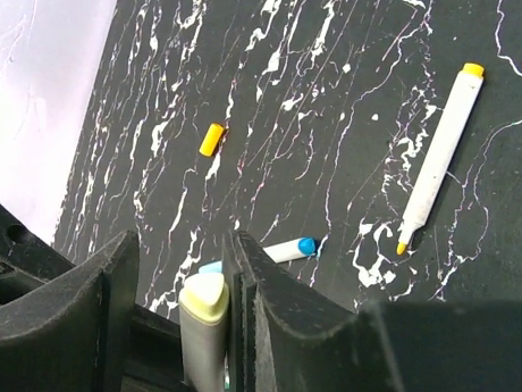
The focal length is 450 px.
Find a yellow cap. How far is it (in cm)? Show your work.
Position in the image: (215, 134)
Edges: (204, 155), (219, 124)
Span in the image = √((219 − 204)² + (155 − 124)²) = 34 px
True span ≈ 3.2 cm
Depth = focal length × true span ÷ span in the image = 450 × 3.2 ÷ 34 = 42.4 cm
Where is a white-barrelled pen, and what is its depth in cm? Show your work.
Position in the image: (469, 81)
Edges: (400, 253), (476, 63)
Span in the image = √((476 − 400)² + (253 − 63)²) = 205 px
True span ≈ 11.2 cm
Depth = focal length × true span ÷ span in the image = 450 × 11.2 ÷ 205 = 24.6 cm
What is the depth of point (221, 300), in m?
0.114
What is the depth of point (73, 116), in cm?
74.9
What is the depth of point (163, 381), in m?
0.131
